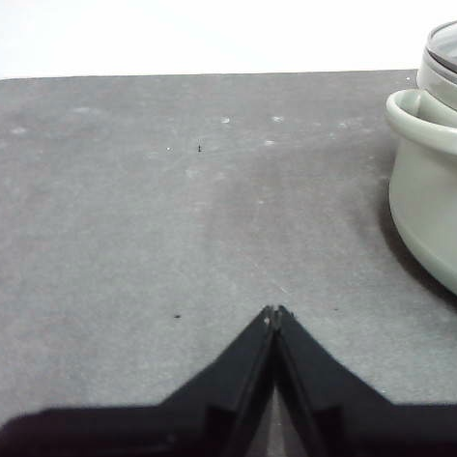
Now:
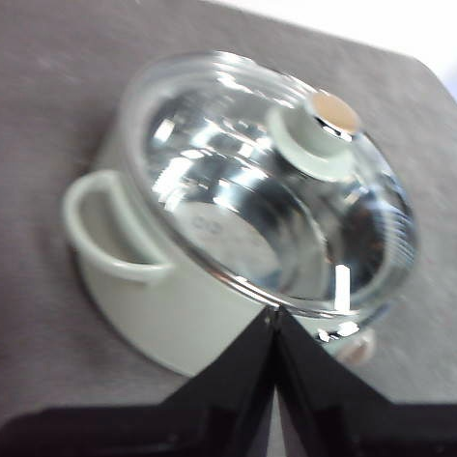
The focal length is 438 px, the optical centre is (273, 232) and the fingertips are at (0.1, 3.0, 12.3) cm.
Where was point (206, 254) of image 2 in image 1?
out of view
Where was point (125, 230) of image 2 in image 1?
[447, 118]
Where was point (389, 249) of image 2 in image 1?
out of view
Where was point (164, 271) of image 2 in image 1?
out of view
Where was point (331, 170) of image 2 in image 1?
out of view
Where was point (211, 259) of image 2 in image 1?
out of view
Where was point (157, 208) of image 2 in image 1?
out of view
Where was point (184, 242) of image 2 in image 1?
out of view
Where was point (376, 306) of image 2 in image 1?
out of view
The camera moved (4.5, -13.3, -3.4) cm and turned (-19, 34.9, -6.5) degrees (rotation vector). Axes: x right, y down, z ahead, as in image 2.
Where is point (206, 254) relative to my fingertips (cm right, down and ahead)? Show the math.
Same point in image 1: out of view, so can't triangulate
Depth: about 24.4 cm
Right of the camera = (x - centre x) * depth / focal length = (206 - 273) * 24.4 / 438 = -3.7 cm
Down from the camera = (y - centre y) * depth / focal length = (254 - 232) * 24.4 / 438 = 1.2 cm
Offset = (right, down, depth) - fingertips = (-3.7, 1.2, 24.4) - (0.1, 3.0, 12.3) = (-3.8, -1.8, 12.1) cm
Is that point where the fingertips would close? no
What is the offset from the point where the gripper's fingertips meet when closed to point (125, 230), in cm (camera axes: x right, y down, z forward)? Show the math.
Same point in image 1: (447, 118)
Lens distortion: small
Without the rotation = (447, 118) rotated by (19, -34.9, 6.5) degrees = (195, -42)
Parallax in y = -42 - 230 = -272 px
Pixels from centre = -42 - 232 = -274 px
Depth = (focal length * move down - pixels from centre * move ahead) / parallax = (438 * (-13.3) - (-274) * (-3.4)) / (-272) = (-5825.4 - 931.6) / (-272) = -6757 / (-272) = 24.8 cm
Right of the camera = (x - centre x) * depth / focal length = (125 - 273) * 24.8 / 438 = -8.4 cm
Down from the camera = (y - centre y) * depth / focal length = (230 - 232) * 24.8 / 438 = -0.1 cm
Offset = (right, down, depth) - fingertips = (-8.4, -0.1, 24.8) - (0.1, 3.0, 12.3) = (-8.5, -3.1, 12.5) cm
Is that point where the fingertips would close? no
